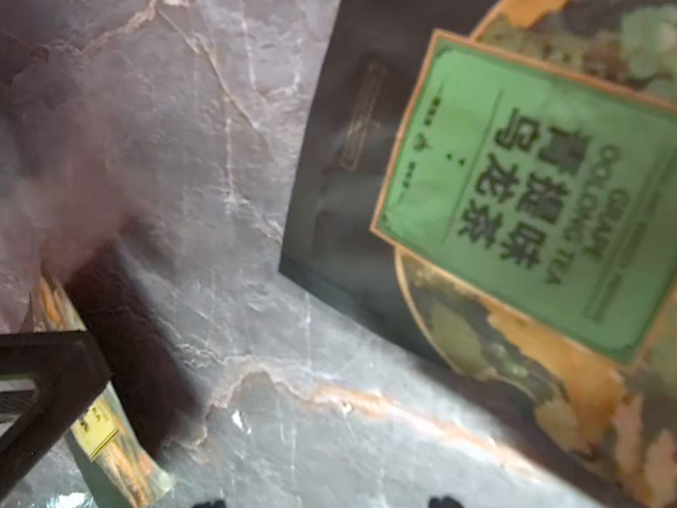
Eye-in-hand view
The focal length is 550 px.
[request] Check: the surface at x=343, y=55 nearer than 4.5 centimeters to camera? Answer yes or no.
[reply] no
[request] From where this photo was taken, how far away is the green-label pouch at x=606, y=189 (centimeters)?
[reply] The green-label pouch at x=606, y=189 sits about 8.6 centimeters away.
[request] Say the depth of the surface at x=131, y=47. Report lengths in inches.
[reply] The surface at x=131, y=47 sits about 5.8 inches away.
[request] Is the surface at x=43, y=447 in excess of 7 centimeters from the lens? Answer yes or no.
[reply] yes
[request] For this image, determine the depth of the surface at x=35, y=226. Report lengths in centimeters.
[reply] About 19.6 centimeters from the camera.
